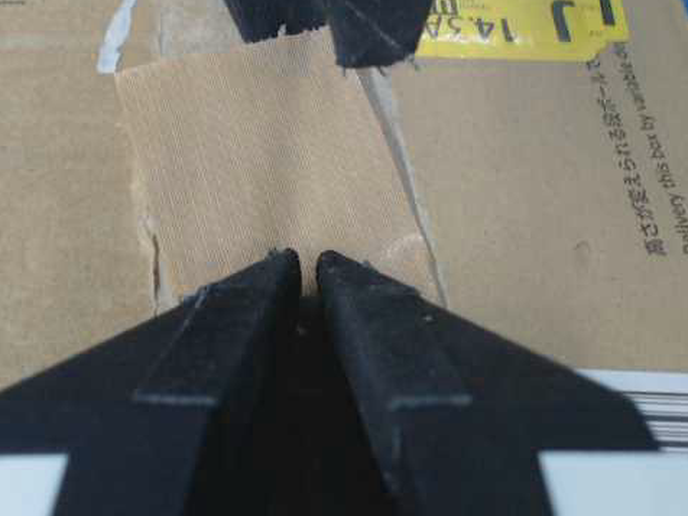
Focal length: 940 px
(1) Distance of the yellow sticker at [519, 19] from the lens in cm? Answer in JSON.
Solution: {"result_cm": 21.9}
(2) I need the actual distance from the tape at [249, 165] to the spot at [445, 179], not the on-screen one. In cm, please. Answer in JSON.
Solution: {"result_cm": 4.0}
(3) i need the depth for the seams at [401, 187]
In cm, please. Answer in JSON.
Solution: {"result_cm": 18.5}
